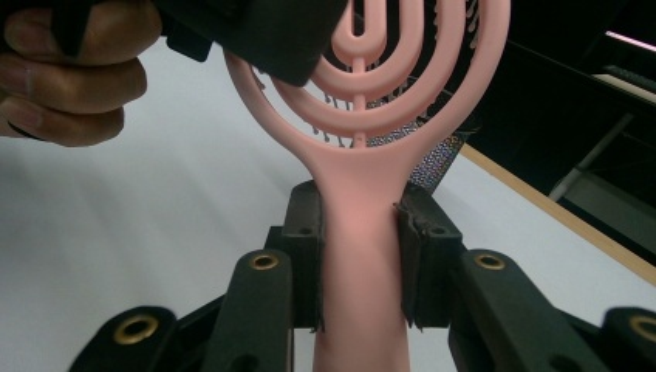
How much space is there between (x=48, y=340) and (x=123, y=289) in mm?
34

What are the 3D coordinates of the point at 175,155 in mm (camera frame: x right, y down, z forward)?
(-121, -24, 268)

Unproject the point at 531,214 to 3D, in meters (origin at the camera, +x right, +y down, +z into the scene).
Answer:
(0.224, 0.032, 0.367)

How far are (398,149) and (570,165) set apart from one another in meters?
1.700

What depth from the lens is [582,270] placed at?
311 mm

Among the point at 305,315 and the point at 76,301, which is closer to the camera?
the point at 305,315

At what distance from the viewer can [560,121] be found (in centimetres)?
143.4

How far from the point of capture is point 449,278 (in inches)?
2.91

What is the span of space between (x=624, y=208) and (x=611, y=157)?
0.217 metres

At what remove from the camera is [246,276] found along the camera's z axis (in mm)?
63

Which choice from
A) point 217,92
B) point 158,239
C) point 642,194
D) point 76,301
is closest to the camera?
point 76,301

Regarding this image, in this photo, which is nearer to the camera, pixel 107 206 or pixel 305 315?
pixel 305 315

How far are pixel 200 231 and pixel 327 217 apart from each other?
152 mm

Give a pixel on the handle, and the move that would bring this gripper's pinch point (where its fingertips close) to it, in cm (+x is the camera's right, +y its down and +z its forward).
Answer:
[361,262], offset (0.0, 1.3, -2.5)

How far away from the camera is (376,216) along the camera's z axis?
0.090 m

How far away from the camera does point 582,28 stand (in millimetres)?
1242

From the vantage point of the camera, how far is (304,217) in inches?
3.18

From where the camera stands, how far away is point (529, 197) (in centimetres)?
44.2
